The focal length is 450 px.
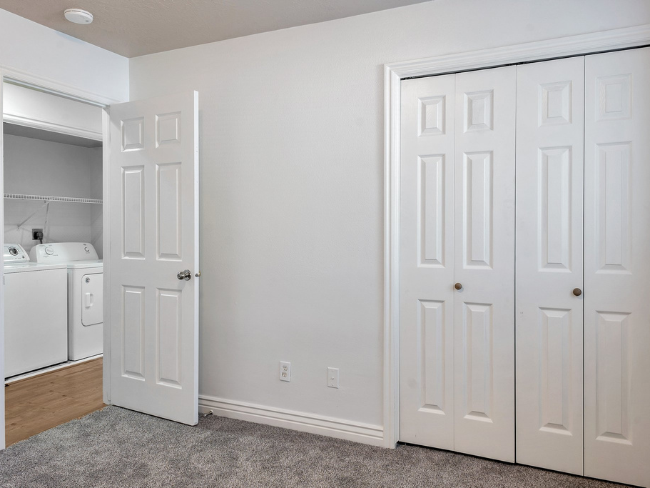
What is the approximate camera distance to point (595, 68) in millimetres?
2030

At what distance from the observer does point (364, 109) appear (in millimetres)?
2451

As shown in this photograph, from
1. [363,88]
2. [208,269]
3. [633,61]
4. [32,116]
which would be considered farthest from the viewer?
[32,116]

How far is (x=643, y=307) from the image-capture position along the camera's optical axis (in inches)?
77.7

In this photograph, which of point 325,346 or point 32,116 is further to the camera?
point 32,116

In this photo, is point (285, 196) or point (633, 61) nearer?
point (633, 61)

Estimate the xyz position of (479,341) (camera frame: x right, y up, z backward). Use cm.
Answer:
(78, -49, -227)

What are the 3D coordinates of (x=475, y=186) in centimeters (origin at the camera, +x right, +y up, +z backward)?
(75, 29, -225)

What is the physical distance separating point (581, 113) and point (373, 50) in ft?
3.53

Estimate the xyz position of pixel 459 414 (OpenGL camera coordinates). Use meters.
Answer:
(0.69, -0.88, -2.31)

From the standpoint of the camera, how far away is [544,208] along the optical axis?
84.2 inches

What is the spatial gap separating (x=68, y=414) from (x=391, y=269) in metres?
2.26

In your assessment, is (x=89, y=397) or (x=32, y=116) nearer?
(x=89, y=397)

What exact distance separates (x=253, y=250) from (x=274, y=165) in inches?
20.7

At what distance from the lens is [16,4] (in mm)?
2327

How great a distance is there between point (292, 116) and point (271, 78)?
0.27m

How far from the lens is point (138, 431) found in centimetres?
262

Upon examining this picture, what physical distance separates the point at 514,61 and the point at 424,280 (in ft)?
3.78

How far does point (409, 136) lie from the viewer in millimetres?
2374

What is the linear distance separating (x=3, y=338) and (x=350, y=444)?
193cm

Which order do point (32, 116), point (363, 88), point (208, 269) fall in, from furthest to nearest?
point (32, 116), point (208, 269), point (363, 88)

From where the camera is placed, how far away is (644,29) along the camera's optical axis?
6.26 feet

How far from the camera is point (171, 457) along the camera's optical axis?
231cm
